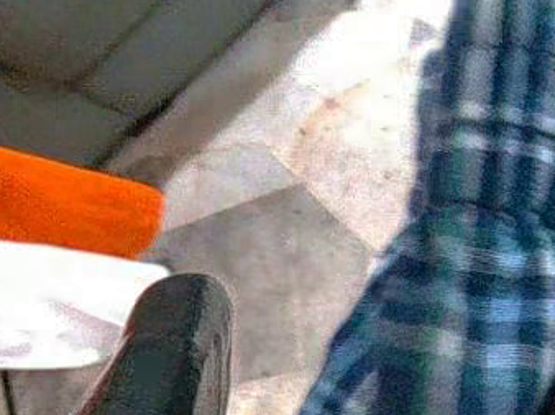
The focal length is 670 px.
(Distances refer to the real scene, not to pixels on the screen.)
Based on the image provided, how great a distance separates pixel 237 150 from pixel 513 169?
991 millimetres

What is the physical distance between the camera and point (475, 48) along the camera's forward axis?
0.278 feet

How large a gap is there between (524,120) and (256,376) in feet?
2.80

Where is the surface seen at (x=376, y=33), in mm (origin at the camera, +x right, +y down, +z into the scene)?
(144, -248, 987)

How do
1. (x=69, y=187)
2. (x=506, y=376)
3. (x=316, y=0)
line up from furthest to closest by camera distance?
1. (x=316, y=0)
2. (x=69, y=187)
3. (x=506, y=376)

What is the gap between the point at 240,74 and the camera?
111.0cm

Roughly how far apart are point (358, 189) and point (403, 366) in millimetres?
851

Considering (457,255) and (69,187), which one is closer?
(457,255)

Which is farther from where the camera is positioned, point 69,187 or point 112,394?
point 69,187

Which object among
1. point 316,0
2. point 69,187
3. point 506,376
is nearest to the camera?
point 506,376

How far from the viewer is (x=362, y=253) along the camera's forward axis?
0.88 metres

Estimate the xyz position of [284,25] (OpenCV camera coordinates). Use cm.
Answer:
(1.3, -28.6, 109.3)

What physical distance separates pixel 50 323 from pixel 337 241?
1.247 feet

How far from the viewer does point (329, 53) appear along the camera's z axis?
3.357ft

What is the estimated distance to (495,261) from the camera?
0.234 ft

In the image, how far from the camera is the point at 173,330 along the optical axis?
0.08 meters

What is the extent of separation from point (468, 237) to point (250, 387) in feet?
2.83

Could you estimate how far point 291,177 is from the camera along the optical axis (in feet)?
3.22

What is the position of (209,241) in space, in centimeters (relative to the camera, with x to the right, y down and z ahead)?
(-10.3, 5.5, 102.5)

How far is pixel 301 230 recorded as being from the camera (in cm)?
94.1

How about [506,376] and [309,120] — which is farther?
[309,120]

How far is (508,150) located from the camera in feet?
0.26

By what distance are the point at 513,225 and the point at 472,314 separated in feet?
0.04
